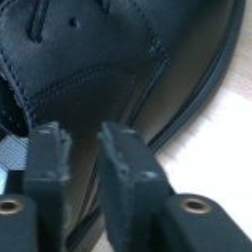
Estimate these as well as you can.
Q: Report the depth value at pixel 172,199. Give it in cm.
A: Its depth is about 7.8 centimeters.
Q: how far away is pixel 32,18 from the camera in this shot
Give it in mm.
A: 118 millimeters.
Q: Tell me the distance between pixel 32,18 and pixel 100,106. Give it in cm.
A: 3.9 centimeters
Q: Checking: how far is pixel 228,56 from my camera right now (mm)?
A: Pixel 228,56 sits about 198 millimeters away.
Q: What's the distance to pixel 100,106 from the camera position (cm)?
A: Depth: 12.6 centimeters.
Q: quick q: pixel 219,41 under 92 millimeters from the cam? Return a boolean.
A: False
